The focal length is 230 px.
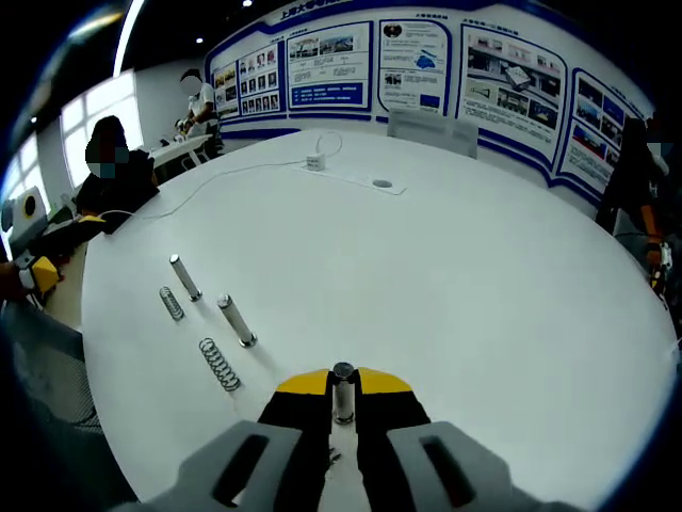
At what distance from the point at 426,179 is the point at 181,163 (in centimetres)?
234.6

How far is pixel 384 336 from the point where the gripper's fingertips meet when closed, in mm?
68

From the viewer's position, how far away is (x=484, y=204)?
1.308 ft

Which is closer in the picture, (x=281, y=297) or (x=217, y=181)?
(x=281, y=297)

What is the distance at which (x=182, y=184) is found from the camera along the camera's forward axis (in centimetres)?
51.3

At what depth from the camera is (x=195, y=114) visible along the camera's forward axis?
1.599 metres

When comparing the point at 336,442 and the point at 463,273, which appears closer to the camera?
the point at 336,442

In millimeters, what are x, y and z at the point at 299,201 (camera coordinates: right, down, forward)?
(-78, -109, 375)

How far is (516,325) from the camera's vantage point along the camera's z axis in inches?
7.25

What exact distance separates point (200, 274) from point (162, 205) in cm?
36.6

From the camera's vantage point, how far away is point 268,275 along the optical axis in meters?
0.239

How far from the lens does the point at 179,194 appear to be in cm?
45.0

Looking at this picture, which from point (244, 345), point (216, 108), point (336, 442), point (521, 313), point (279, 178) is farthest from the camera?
point (216, 108)

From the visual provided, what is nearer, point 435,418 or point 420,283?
point 435,418

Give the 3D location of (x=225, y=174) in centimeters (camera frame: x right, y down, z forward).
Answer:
(-33.3, -24.9, 52.6)

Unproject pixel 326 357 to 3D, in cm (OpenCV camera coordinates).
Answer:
(-1.5, 7.6, 17.1)

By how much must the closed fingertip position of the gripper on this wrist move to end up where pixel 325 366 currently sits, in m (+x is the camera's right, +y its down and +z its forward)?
(-0.019, 0.020, 0.039)

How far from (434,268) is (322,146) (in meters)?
0.640

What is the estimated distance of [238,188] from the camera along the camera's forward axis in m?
0.435

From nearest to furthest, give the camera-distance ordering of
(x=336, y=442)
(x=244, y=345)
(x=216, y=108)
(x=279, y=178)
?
(x=336, y=442) → (x=244, y=345) → (x=279, y=178) → (x=216, y=108)

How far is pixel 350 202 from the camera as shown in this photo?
37.1 centimetres

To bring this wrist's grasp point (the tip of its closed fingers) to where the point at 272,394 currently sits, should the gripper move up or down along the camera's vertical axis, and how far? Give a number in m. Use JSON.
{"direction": "down", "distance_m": 0.038}

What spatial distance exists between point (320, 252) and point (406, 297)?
0.116 meters

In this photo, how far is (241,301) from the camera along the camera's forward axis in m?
0.212

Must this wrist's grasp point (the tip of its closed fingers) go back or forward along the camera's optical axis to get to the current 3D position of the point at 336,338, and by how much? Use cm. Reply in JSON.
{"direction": "forward", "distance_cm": 5.9}

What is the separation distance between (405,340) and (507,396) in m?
0.114

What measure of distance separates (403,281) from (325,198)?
21.9 cm
